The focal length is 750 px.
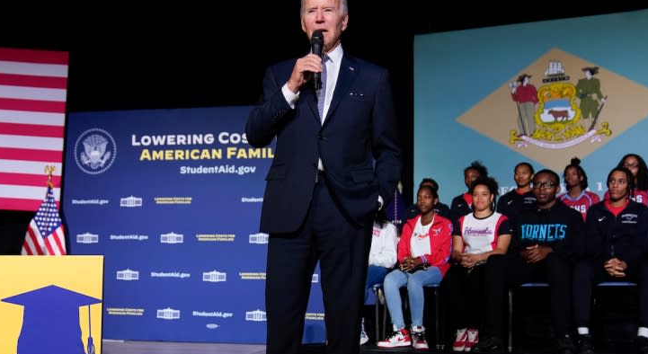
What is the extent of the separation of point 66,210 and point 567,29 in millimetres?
4755

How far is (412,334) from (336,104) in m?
2.89

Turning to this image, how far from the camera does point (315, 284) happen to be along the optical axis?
641 centimetres

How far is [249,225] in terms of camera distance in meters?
6.65

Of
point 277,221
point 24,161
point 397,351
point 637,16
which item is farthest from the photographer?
point 24,161

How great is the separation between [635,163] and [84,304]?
426 cm

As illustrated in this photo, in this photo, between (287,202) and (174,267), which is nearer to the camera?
(287,202)

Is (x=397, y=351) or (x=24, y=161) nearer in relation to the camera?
(x=397, y=351)

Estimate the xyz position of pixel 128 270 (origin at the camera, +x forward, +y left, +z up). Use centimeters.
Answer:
(683, 178, -86)

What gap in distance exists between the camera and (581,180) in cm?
526

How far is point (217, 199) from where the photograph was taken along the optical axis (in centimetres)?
679

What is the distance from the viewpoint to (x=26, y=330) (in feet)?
7.64

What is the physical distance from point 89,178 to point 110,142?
0.40m

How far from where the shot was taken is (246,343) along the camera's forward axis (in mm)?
6517

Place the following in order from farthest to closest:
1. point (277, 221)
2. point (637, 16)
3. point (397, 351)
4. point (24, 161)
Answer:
point (24, 161) → point (637, 16) → point (397, 351) → point (277, 221)

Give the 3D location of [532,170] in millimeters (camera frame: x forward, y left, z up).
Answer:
(5635, -1551, 50)

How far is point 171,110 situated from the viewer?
7030mm

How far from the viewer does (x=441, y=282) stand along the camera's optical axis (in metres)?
4.67

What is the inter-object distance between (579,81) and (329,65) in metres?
4.61

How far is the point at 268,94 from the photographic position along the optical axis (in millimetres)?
1960

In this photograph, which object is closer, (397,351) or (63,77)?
(397,351)

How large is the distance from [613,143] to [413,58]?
5.96 feet

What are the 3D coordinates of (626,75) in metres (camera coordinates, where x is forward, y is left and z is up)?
(5.96, -2.38, 0.79)
